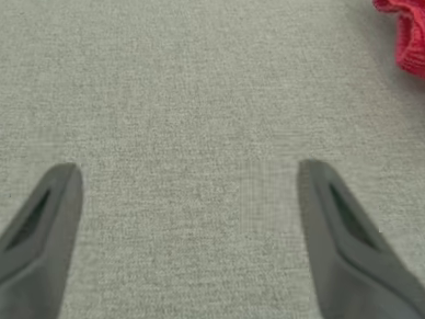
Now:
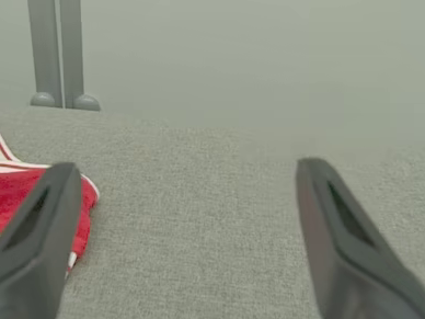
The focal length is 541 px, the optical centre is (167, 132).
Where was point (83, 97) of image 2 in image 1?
out of view
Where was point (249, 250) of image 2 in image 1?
[90, 86]
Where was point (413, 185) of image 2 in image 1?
[281, 2]
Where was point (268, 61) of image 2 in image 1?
out of view
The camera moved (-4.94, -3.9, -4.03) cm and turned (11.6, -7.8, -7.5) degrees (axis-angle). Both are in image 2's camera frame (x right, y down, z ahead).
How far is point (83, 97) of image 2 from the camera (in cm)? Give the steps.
In image 1: out of view, so can't triangulate
Depth ≈ 85.1 cm
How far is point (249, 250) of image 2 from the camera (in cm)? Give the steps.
In image 1: (90, 86)
Lens distortion: small
Without the rotation = (90, 86) rotated by (-11.6, 7.8, 7.5) degrees = (164, 191)
Shift in x = 164 - 249 = -85 px
Pixels from centre = 164 - 167 = -3 px
Depth = (focal length · move right - pixels from centre · move ahead) / shift = (541 · (-4.94) - (-3) · (-4.03)) / (-85) = (-2672.54 - 12.09) / (-85) = -2684.63 / (-85) = 31.6 cm
